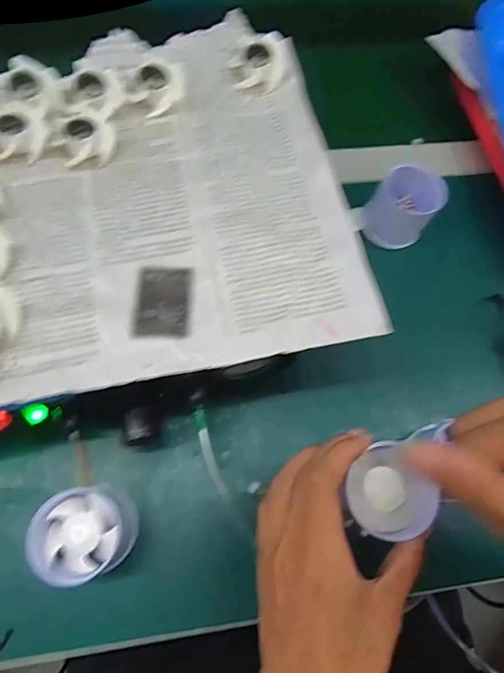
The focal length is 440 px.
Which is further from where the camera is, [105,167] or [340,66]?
[340,66]

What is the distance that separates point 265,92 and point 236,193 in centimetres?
9.4

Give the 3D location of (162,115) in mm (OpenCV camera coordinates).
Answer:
(-67, -166, 333)

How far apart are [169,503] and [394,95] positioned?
47.2cm

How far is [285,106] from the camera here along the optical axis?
333 mm

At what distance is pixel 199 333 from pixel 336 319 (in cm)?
8.4

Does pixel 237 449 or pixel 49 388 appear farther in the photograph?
pixel 237 449

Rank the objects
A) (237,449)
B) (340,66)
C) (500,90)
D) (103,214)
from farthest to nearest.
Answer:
(500,90) > (340,66) > (237,449) > (103,214)

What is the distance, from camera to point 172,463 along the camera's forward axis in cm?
32.7

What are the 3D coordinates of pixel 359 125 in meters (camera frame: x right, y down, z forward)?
(0.127, -0.249, 0.522)

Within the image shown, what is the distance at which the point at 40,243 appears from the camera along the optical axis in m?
0.285

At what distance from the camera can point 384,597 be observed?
22.4 centimetres

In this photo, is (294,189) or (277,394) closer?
(294,189)

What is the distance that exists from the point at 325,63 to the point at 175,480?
0.483m

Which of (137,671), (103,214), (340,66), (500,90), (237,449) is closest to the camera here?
(103,214)

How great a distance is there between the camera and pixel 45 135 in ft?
1.019

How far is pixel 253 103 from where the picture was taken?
0.337 m

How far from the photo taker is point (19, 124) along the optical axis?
0.307 meters

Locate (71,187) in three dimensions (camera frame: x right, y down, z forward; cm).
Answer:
(-12.4, -10.3, 30.5)

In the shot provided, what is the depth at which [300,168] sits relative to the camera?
314mm

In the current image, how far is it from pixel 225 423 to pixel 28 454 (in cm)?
14.8

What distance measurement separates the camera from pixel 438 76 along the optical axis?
444 mm

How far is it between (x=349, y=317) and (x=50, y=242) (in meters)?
0.197
